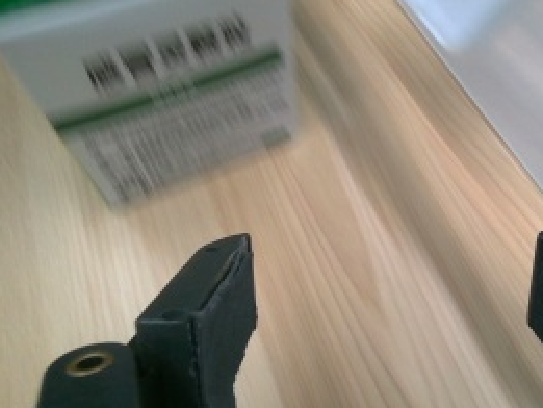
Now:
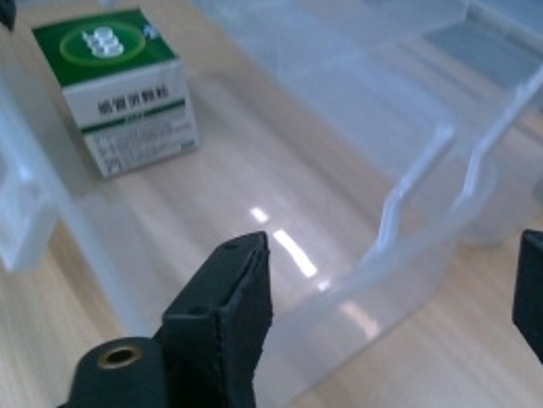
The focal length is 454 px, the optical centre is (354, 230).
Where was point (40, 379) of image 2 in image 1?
[418, 235]
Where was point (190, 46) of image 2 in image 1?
out of view
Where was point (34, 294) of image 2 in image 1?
[384, 120]
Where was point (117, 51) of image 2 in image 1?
out of view
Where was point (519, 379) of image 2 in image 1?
out of view
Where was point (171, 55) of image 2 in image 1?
out of view
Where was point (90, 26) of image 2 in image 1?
out of view
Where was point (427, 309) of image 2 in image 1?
out of view
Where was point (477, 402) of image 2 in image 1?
out of view
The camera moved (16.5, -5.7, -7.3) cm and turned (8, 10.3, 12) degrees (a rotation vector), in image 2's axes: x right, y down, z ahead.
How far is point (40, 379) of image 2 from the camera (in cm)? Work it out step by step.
Match in image 1: (418, 235)
Lens distortion: small
Without the rotation = (418, 235) rotated by (-8, -10.3, -12) degrees = (343, 293)
Disparity in x = 343 − 40 = 303 px
Pixels from centre = 343 − 354 = -11 px
Depth = (focal length × move right − pixels from centre × move ahead) / disparity = (454 × 16.5 − (-11) × (-7.3)) / 303 = (7491 − 80.3) / 303 = 7410.7 / 303 = 24.5 cm
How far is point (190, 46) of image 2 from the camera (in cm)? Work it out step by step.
Match in image 1: out of view, so can't triangulate
Depth ≈ 45.9 cm
